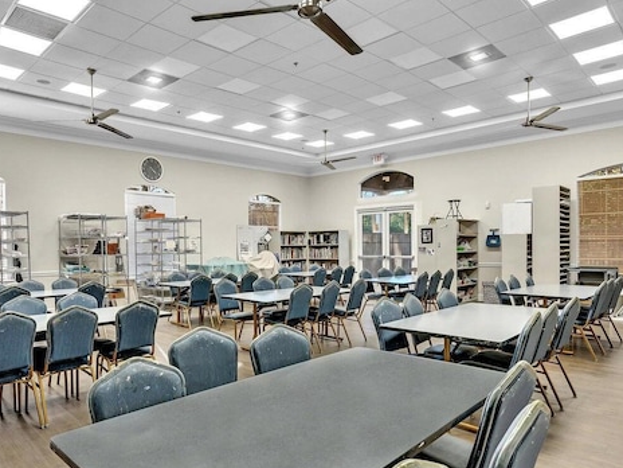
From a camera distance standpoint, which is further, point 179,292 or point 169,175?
point 169,175

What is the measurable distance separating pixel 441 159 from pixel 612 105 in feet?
11.6

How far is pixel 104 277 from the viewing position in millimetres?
8696

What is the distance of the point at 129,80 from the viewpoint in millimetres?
6393

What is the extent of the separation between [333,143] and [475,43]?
5.19 m

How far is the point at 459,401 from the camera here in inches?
77.0

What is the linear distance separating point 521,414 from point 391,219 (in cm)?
1087

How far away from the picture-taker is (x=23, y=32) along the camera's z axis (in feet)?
15.9

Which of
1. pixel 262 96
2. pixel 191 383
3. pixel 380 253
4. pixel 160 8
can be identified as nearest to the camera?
pixel 191 383

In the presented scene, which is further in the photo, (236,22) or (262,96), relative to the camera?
(262,96)

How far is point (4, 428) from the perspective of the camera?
129 inches

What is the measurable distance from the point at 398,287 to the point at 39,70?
6695 mm

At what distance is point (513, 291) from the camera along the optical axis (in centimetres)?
646

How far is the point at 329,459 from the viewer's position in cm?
137

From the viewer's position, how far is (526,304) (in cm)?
676

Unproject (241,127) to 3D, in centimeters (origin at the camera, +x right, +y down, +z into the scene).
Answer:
(-139, -206, 904)

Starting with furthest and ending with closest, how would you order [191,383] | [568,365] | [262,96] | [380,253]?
[380,253] → [262,96] → [568,365] → [191,383]

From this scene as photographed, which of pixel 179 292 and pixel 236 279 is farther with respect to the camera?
pixel 236 279

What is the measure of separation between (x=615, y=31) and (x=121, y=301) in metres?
8.98

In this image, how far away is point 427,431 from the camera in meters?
1.62

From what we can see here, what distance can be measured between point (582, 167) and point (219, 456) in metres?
9.80

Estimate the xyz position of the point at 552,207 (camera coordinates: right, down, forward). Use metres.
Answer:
(4.45, -0.47, 9.14)

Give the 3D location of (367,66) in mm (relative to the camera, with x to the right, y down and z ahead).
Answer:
(706, -2177, 6282)
